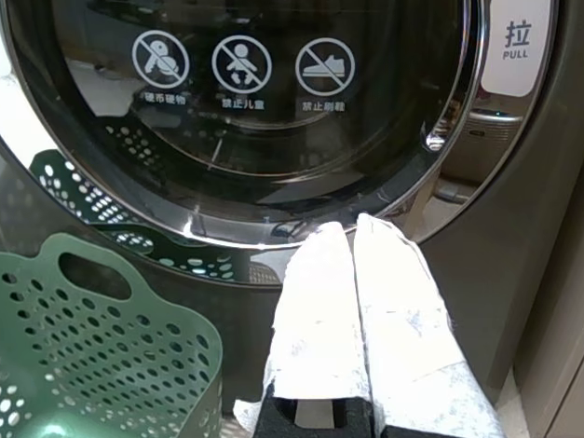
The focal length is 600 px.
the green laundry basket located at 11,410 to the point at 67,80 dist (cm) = 52
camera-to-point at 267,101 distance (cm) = 58
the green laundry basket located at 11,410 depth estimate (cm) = 84
